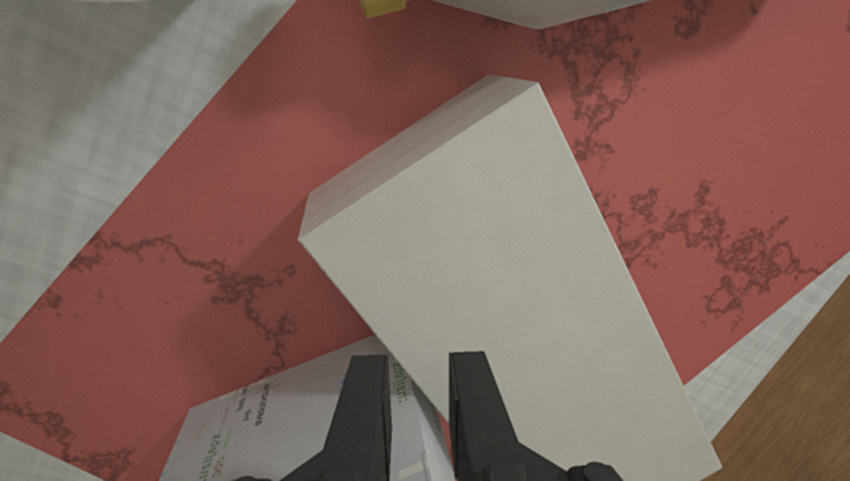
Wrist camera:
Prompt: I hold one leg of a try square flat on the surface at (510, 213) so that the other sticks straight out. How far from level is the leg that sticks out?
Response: 90 degrees

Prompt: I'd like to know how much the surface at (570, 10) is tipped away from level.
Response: 63 degrees

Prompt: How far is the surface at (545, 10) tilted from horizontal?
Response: 64 degrees

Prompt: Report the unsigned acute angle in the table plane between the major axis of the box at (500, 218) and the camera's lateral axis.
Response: 58 degrees

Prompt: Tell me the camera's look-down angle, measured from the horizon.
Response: 66 degrees

